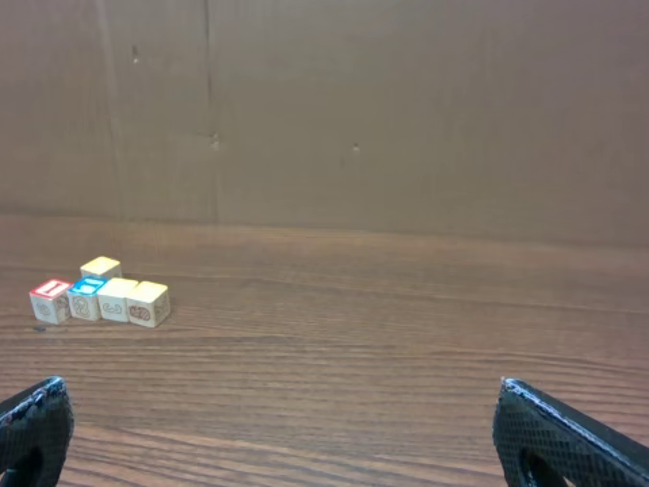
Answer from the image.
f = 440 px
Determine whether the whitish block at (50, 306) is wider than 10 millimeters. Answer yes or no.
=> Yes
